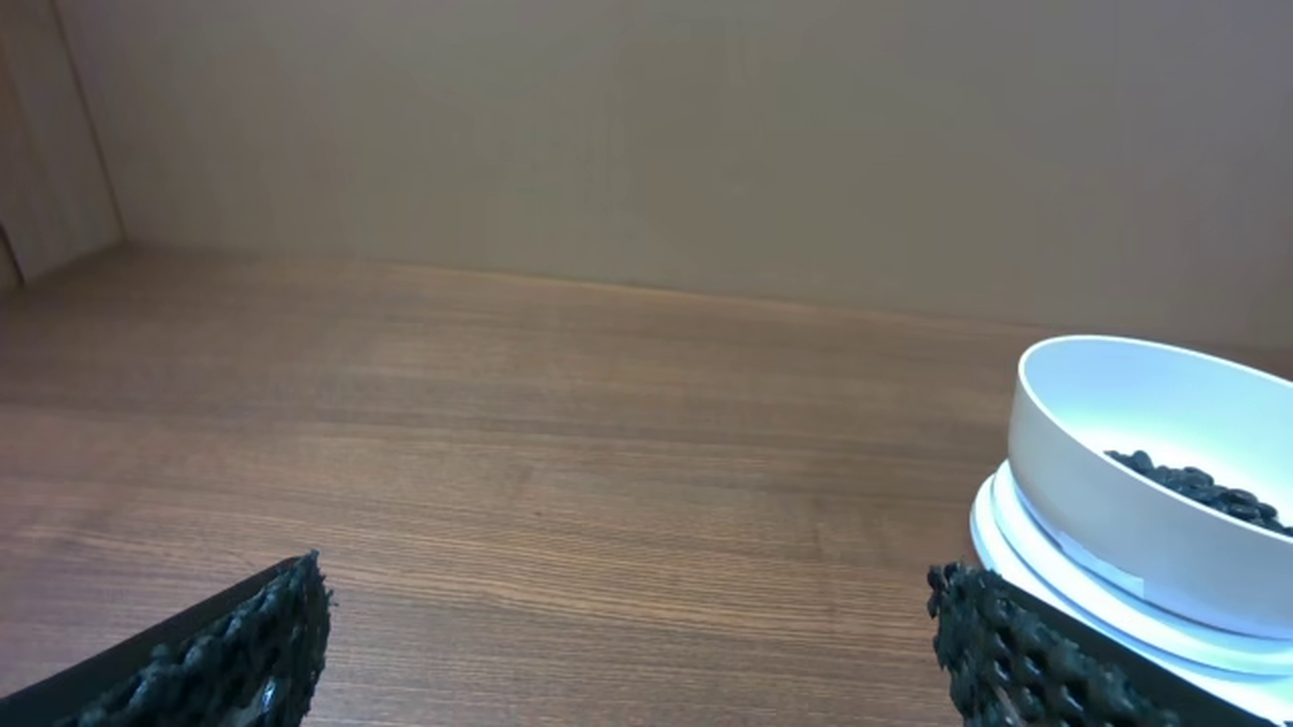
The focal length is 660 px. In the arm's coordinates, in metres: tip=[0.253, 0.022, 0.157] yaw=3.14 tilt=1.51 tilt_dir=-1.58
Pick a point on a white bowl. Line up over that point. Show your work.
White bowl: pixel (1124, 394)
Spot straight below the gripper: below the picture
Offset right in the picture ≈ 0.272 m
Offset up in the picture ≈ 0.238 m
Picture right, in the arm's axes = (cos(yaw), sin(yaw)) = (cos(3.14), sin(3.14)) = (-1.000, 0.002)
Picture up, in the arm's axes = (-sin(yaw), cos(yaw)) = (-0.002, -1.000)
Move = offset right × picture right + offset up × picture up = 0.272 × (-1.000, 0.002) + 0.238 × (-0.002, -1.000) = (-0.272, -0.237) m
New position = tip + move = (0.253, 0.022) + (-0.272, -0.237) = (-0.019, -0.215) m
Distance to move = √((-0.272)² + (-0.237)²) = 0.361 m
Lined up before moving (within 0.02 m)? 0.361 ≥ 0.02, so no
